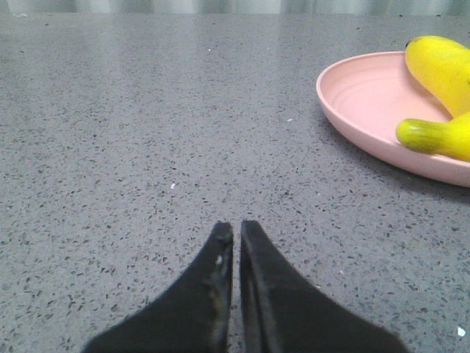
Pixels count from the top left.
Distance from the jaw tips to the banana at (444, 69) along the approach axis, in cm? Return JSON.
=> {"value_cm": 18.2}
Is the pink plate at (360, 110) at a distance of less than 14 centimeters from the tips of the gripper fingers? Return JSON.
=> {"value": false}
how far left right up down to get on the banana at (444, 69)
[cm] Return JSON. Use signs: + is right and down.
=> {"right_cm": 16.0, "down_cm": -4.0}
